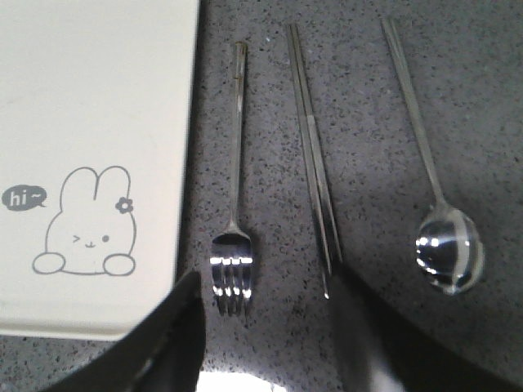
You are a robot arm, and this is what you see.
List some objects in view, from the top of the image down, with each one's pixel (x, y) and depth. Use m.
1. white plastic case: [95, 95], 0.291 m
2. metal chopstick: [324, 218], 0.244 m
3. silver spoon: [449, 247], 0.231 m
4. silver fork: [231, 257], 0.236 m

